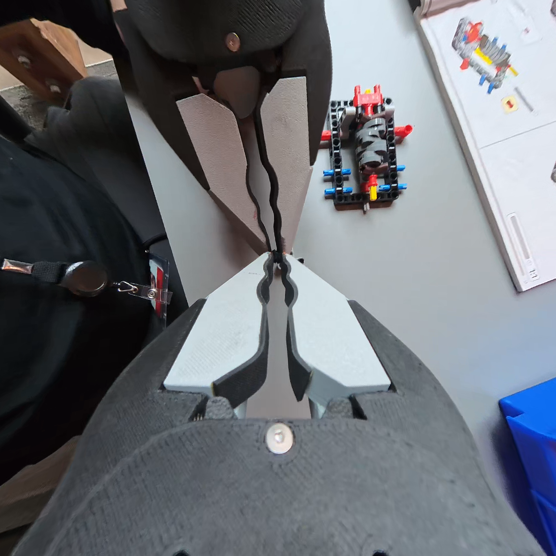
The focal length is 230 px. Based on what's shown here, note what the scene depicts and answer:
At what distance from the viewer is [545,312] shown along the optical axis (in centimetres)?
21.3

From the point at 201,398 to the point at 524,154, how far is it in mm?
319

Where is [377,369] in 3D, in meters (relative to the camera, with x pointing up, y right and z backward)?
(-0.027, 0.029, -0.068)

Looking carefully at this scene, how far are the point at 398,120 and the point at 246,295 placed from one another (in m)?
0.225

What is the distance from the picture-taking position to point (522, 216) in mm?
210

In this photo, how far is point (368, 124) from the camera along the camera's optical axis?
0.182 meters

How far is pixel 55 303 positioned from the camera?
0.196 metres

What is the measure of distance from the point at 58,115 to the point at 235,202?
379 millimetres

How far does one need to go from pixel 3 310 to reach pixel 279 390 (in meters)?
0.219

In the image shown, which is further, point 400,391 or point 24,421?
point 24,421

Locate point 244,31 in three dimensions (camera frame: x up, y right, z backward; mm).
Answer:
(105, -14, -99)

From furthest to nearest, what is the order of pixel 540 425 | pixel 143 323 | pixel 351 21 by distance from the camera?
pixel 143 323, pixel 351 21, pixel 540 425

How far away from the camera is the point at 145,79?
10.3 centimetres

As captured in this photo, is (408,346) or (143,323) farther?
(143,323)

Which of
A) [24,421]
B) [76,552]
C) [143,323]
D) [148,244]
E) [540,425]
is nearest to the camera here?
[76,552]

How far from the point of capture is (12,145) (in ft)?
0.731

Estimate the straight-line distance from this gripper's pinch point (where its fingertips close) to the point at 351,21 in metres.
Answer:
0.237

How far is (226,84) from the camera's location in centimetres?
12.7

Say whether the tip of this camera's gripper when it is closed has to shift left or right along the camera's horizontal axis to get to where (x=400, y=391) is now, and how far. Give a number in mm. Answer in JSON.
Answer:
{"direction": "right", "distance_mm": 34}

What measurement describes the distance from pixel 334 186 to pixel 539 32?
0.773 feet

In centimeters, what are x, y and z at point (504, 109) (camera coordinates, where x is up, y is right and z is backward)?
(15.2, 20.4, -21.0)

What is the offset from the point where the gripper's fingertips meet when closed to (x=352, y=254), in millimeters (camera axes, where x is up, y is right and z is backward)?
(7, 67, -56)

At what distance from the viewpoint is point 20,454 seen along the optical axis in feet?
0.719

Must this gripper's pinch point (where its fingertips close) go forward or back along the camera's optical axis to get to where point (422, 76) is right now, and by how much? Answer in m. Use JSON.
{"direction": "forward", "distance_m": 0.060}

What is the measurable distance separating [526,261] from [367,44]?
0.243 meters

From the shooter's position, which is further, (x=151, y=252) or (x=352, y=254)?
(x=151, y=252)

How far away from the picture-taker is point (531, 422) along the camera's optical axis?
0.174 m
